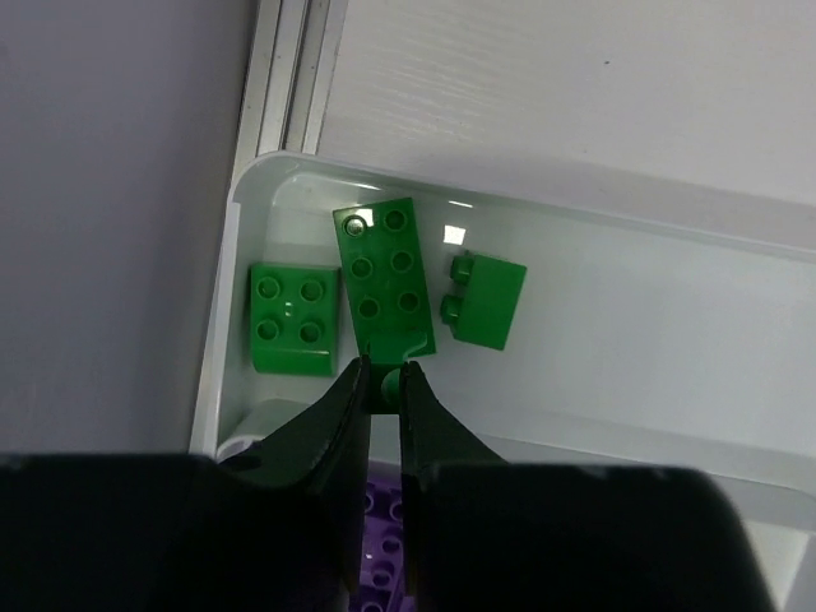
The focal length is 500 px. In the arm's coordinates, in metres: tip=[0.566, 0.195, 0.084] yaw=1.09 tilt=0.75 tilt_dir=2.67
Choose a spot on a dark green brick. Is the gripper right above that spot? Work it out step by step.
Dark green brick: at (381, 287)
Going straight down, the gripper lands at: (392, 340)
Offset right in the picture ≈ -0.005 m
Offset up in the picture ≈ 0.020 m
Picture right, in the arm's axes = (cos(yaw), sin(yaw)) = (cos(1.09), sin(1.09)) = (0.462, 0.887)
Picture up, in the arm's axes = (-sin(yaw), cos(yaw)) = (-0.887, 0.462)
Move = offset right * picture right + offset up * picture up = -0.005 * (0.462, 0.887) + 0.020 * (-0.887, 0.462) = (-0.020, 0.005) m
Target = tip + move = (0.566, 0.195) + (-0.020, 0.005) = (0.546, 0.200) m
Distance to move = sqrt((-0.020)^2 + 0.005^2) = 0.021 m
Lined up (within 0.02 m)? 0.021 >= 0.02, so no
